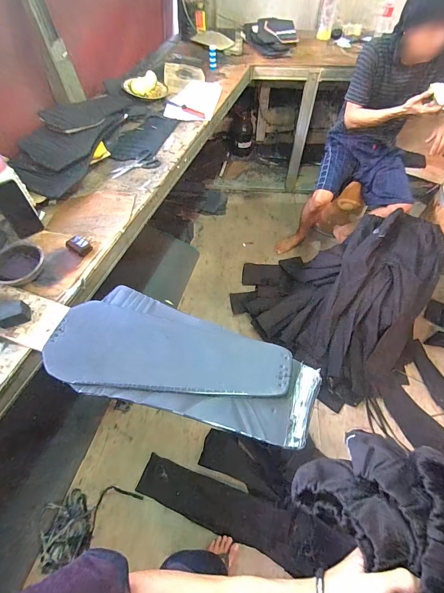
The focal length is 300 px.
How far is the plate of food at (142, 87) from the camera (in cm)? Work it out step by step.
Endpoints: (122, 86), (166, 86)
Actual span: about 21.4 cm
Apparent span = 166 - 122 = 44 px
Depth = focal length * actual span / apparent span = 300 * 21.4 / 44 = 145.9 cm
